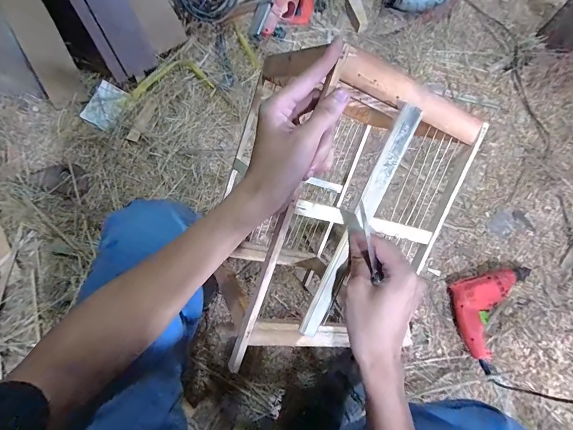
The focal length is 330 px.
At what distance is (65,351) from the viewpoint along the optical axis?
10.74 inches

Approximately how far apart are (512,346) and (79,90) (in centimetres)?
135.2

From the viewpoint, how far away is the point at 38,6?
2.955ft

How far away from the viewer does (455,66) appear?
1.027 meters

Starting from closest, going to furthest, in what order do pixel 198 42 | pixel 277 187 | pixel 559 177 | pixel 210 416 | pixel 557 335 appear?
pixel 277 187 < pixel 210 416 < pixel 557 335 < pixel 559 177 < pixel 198 42

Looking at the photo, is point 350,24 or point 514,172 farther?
point 350,24

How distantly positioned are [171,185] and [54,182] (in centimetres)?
31.1

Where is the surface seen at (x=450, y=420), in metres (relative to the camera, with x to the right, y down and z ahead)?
(0.172, 0.215, 0.344)

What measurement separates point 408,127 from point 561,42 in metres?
1.028

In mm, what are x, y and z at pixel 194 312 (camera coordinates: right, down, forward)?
(-120, 127, 428)

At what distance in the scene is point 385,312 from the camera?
30.6 cm

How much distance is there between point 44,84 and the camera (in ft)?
3.122

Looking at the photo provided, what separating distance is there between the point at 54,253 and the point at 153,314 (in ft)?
2.374

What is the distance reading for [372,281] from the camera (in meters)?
0.322

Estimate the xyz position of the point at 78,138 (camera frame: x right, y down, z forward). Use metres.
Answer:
(-0.604, -0.222, 0.950)

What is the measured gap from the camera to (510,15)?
106.9 centimetres

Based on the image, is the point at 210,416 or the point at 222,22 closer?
the point at 210,416

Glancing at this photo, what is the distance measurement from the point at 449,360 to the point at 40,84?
4.352 feet

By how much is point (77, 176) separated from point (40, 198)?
106 millimetres

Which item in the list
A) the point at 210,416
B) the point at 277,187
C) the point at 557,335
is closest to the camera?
the point at 277,187

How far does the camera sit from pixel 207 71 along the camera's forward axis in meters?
0.993

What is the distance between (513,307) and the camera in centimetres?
80.5
